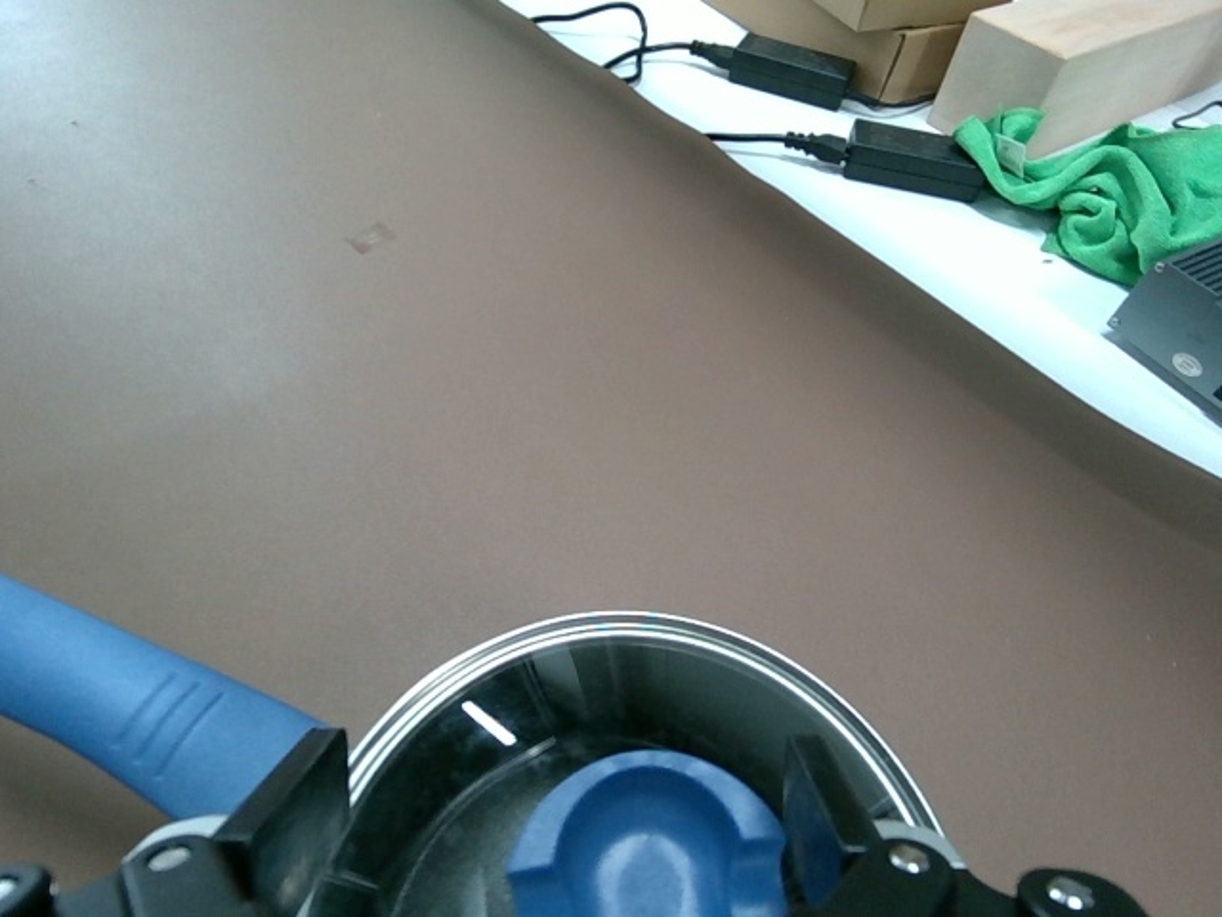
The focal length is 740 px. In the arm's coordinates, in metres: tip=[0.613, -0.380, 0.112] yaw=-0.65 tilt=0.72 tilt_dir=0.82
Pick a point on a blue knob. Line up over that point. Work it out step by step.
Blue knob: pixel (640, 851)
Spot straight below the gripper: (561, 844)
Offset right in the picture ≈ 0.015 m
Offset up in the picture ≈ -0.021 m
Picture right, in the arm's axes = (cos(yaw), sin(yaw)) = (cos(-0.65), sin(-0.65)) = (0.796, -0.605)
Picture up, in the arm's axes = (-sin(yaw), cos(yaw)) = (0.605, 0.796)
Move = offset right × picture right + offset up × picture up = 0.015 × (0.796, -0.605) + (-0.021) × (0.605, 0.796) = (-0.001, -0.026) m
Target = tip + move = (0.613, -0.380) + (-0.001, -0.026) = (0.612, -0.406) m
Distance to move = √((-0.001)² + (-0.026)²) = 0.026 m
Lined up to begin with (within 0.02 m)? 0.026 ≥ 0.02, so no
